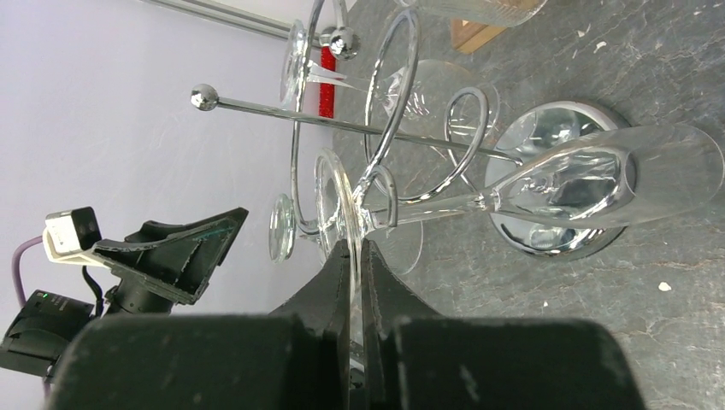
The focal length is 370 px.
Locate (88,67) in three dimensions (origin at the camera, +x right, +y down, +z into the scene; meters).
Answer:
(-0.529, -0.269, 0.710)

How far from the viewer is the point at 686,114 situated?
0.257 m

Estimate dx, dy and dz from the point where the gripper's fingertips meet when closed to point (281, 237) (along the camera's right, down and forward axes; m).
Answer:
(-0.059, 0.007, 0.130)

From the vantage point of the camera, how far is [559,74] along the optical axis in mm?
347

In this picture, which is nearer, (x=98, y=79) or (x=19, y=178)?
(x=19, y=178)

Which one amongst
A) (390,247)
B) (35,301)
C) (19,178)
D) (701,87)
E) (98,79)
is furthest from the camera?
(98,79)

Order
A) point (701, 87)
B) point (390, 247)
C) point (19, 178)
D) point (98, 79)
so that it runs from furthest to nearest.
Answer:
point (98, 79) > point (19, 178) > point (390, 247) > point (701, 87)

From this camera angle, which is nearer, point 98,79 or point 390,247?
point 390,247

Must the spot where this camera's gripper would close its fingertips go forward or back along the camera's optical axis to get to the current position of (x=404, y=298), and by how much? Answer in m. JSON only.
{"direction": "back", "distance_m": 0.062}

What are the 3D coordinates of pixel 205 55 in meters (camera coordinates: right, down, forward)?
(-0.344, -0.334, 0.815)

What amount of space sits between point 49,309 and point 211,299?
434 mm

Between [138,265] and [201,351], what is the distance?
1.191ft

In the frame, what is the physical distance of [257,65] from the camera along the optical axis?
869 mm

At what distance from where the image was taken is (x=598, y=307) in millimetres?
300

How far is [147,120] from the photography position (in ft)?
2.455

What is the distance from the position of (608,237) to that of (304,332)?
324mm

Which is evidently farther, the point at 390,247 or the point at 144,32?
the point at 144,32

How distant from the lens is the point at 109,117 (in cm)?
71.8

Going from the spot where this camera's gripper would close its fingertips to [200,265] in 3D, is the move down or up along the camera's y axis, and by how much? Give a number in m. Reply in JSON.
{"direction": "down", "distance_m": 0.039}

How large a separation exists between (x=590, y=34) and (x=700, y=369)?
272mm

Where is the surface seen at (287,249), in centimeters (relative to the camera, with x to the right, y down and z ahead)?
(-5.4, 3.2, 27.4)

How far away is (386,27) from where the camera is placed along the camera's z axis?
65.7 centimetres

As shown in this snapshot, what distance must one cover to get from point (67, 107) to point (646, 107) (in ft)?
2.888

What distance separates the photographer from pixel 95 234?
0.379 metres

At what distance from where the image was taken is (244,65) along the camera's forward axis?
0.853 metres

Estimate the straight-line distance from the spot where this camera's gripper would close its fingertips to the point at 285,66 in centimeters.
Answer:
21.5
